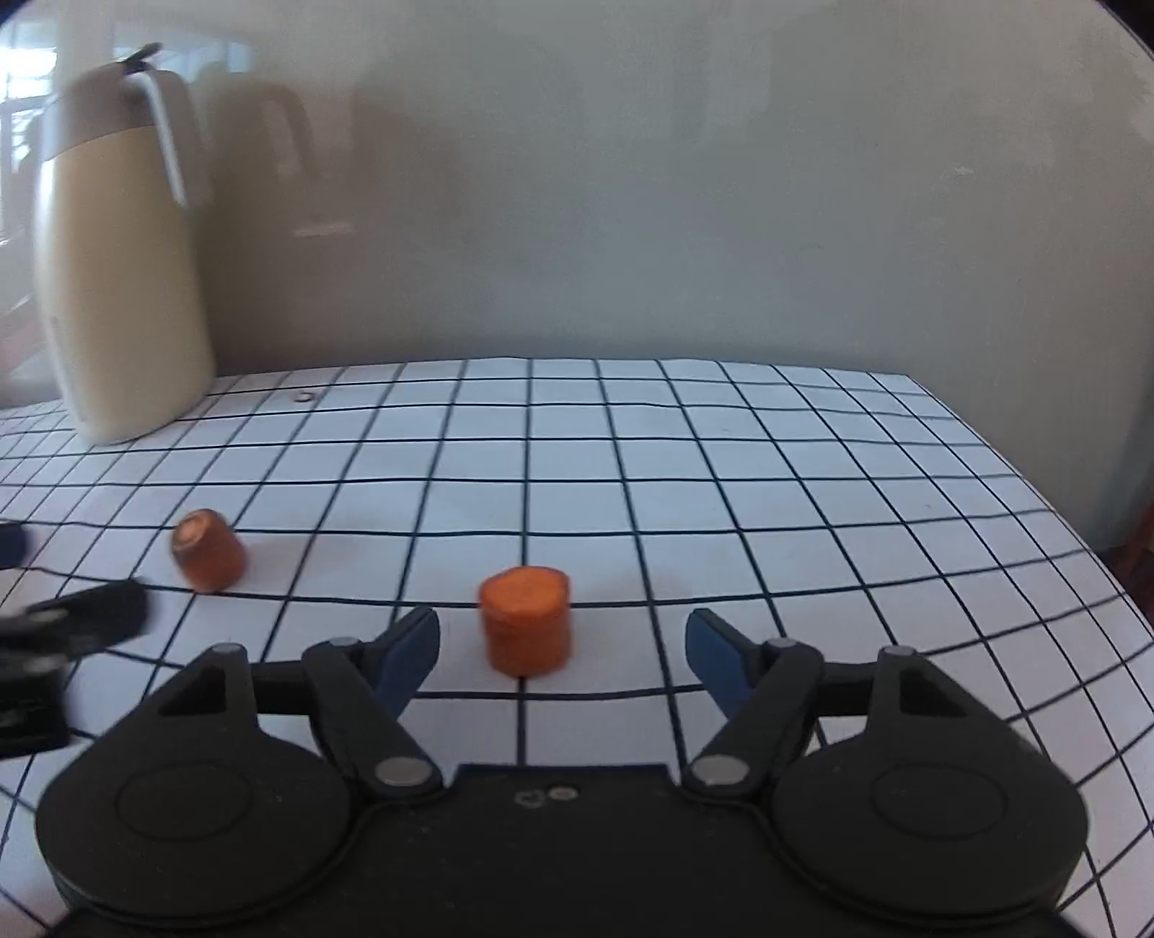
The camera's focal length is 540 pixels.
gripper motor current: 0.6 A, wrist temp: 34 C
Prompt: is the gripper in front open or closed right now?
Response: The gripper is open, with its two fingers spread apart.

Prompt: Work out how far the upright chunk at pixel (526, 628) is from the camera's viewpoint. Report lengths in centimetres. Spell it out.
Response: sixteen centimetres

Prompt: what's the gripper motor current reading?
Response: 0.6 A

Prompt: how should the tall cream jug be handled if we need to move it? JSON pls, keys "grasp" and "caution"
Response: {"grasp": "hold it by the side handle and keep it upright", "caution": "it may hold liquid, so move slowly and don't tip it"}

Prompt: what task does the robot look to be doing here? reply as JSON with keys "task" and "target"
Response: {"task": "picking up a small piece from the table", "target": "orange chunk between the gripper fingers"}

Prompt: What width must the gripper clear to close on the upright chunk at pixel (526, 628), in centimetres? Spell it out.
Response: three centimetres

